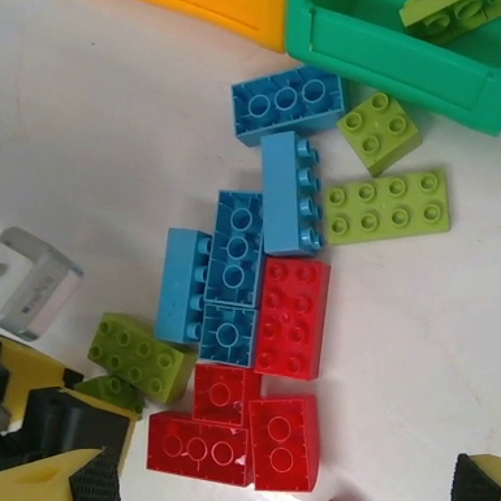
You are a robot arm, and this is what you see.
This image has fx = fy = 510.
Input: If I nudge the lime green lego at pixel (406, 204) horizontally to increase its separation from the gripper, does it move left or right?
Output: right
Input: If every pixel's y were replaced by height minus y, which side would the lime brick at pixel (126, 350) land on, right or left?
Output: left
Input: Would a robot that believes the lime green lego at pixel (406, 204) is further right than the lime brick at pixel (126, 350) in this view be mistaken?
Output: no
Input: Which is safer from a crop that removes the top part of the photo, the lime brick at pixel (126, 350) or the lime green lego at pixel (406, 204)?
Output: the lime brick
